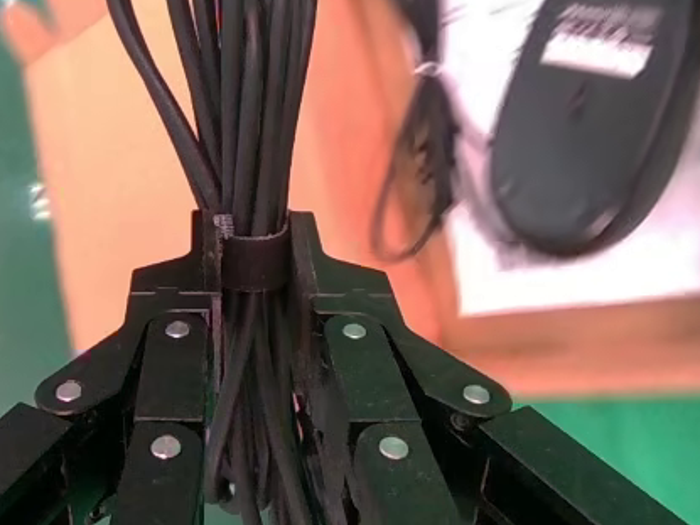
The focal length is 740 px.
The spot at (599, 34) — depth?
approximately 26.9 centimeters

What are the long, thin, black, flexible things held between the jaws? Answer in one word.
Cables

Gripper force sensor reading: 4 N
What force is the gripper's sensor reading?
The gripper's force sensor reads 4 N.

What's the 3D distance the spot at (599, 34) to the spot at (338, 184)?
approximately 11.6 centimeters

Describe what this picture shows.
A black gripper holds a strapped bundle of black cables above an orange-brown surface, with a blurry dark rounded object and a looped cord lying near a white sheet on the right.

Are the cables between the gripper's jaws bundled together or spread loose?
They are bundled together with a dark band around them.

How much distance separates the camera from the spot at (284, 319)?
approximately 15.8 centimeters

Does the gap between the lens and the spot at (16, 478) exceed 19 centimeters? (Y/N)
N

